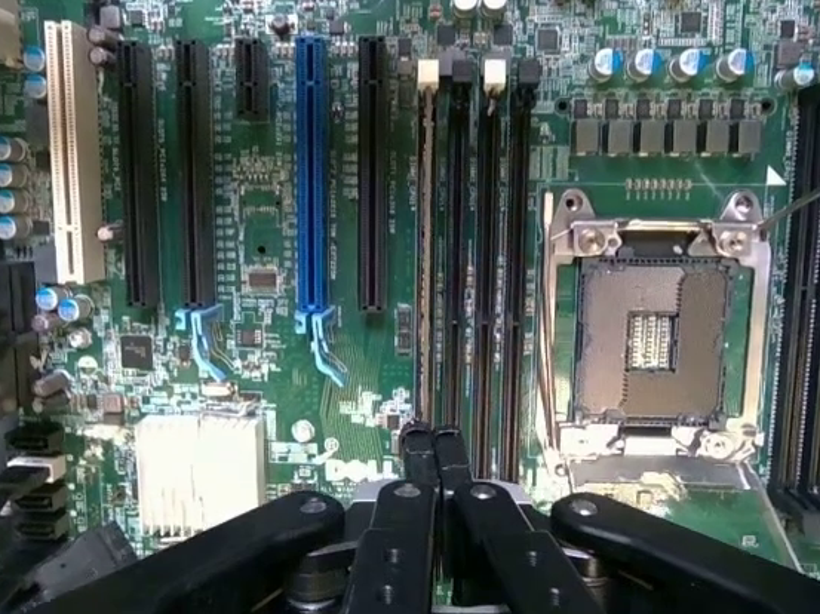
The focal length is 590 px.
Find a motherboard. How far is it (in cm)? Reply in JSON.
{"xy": [344, 181], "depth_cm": 20.0}
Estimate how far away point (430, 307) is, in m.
0.20
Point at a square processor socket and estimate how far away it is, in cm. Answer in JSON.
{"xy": [651, 332], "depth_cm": 19.9}
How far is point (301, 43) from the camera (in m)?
0.19
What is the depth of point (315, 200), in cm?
19.8
